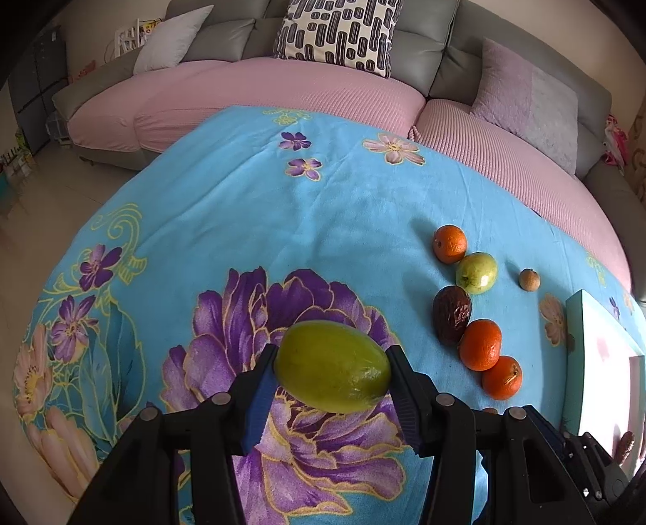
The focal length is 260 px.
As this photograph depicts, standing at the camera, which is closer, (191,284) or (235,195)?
(191,284)

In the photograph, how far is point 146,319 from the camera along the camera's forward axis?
0.153m

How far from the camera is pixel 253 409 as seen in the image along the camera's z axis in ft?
0.235

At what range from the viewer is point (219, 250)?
0.634 ft

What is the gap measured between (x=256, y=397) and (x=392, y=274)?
154 millimetres

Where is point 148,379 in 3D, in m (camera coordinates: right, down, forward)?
(-0.122, 0.077, 0.132)

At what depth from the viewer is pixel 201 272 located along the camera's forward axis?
18.0cm

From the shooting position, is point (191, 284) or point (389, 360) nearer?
point (389, 360)

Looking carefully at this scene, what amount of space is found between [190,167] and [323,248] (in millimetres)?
185

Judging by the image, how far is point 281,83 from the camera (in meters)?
0.470

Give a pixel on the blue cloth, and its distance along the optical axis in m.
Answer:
(242, 222), 0.213 m

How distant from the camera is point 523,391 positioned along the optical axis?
0.485 ft

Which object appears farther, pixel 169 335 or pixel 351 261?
pixel 351 261

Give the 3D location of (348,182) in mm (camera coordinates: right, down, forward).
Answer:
(26, -86, 262)

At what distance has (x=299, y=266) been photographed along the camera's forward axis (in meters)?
0.195

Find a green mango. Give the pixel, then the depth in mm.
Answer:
[332,366], 88 mm

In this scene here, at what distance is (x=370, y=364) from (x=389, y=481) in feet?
0.335

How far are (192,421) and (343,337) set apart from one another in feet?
0.213

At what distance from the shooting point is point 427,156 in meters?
0.321
